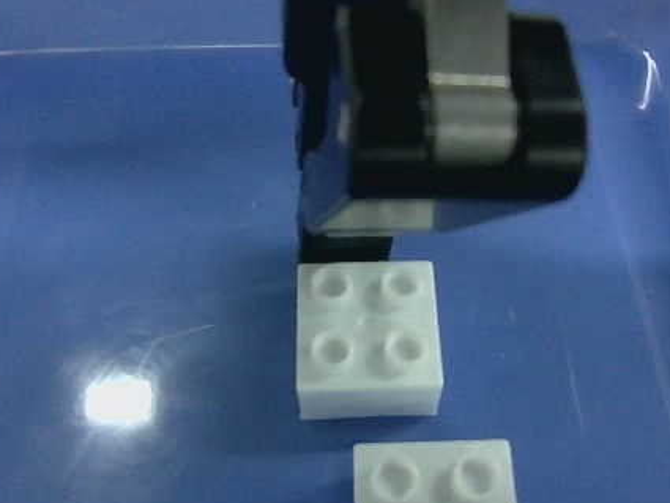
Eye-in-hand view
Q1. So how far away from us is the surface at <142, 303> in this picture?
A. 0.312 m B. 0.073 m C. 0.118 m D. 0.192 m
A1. D

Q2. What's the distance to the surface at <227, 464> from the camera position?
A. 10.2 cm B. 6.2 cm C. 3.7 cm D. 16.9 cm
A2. D

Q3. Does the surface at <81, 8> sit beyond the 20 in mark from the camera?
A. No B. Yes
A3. A

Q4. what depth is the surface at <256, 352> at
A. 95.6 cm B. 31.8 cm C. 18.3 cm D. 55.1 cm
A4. C

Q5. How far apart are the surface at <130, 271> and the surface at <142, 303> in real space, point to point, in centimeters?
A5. 1.1 cm

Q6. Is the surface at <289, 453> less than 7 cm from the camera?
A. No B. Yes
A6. A

